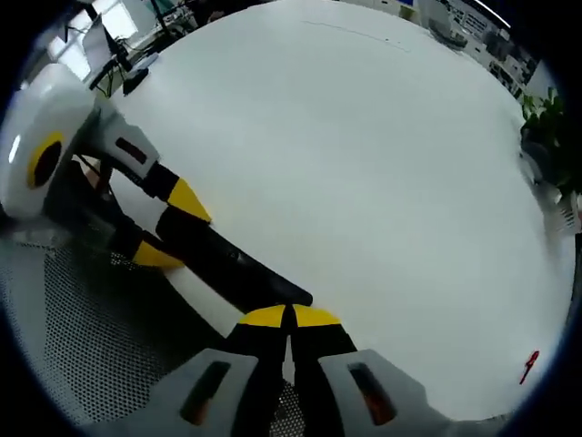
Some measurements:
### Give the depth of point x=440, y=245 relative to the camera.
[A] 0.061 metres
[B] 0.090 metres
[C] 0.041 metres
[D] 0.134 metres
[D]

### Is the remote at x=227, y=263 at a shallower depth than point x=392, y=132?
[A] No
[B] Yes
[B]

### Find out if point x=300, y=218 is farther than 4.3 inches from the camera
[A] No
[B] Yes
[B]

